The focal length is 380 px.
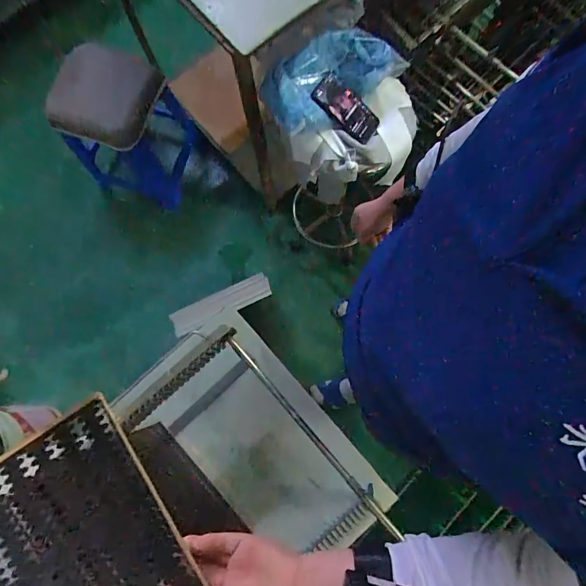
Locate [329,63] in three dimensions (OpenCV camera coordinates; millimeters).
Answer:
(79, -492, 808)

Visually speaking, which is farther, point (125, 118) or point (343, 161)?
point (125, 118)

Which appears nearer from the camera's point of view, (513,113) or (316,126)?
(513,113)

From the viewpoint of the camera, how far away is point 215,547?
407mm

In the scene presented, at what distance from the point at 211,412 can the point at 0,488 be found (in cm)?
51.5

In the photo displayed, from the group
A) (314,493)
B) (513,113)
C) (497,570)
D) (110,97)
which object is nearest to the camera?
(497,570)

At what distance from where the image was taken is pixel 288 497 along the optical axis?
0.86m

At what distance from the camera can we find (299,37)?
79.0 cm

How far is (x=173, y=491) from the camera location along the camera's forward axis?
81.2cm

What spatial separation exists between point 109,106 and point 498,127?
1022mm

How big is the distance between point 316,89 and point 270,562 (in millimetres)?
835

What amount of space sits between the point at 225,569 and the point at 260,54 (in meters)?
0.88

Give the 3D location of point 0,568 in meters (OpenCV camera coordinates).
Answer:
(-0.310, 0.292, 0.399)

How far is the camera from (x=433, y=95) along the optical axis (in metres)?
1.07

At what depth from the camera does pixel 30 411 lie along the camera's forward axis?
1.29 m

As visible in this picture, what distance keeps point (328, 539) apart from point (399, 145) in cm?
89.1

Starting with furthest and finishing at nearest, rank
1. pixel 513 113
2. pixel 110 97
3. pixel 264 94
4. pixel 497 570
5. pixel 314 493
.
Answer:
pixel 110 97 → pixel 314 493 → pixel 264 94 → pixel 513 113 → pixel 497 570

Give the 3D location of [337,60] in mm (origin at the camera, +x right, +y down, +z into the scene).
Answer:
(96, -498, 807)

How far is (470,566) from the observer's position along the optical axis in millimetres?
337

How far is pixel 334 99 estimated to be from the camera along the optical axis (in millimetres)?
828

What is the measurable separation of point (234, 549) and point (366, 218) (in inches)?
21.77

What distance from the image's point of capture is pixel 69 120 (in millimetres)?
1064

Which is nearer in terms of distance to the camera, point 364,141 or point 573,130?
point 573,130
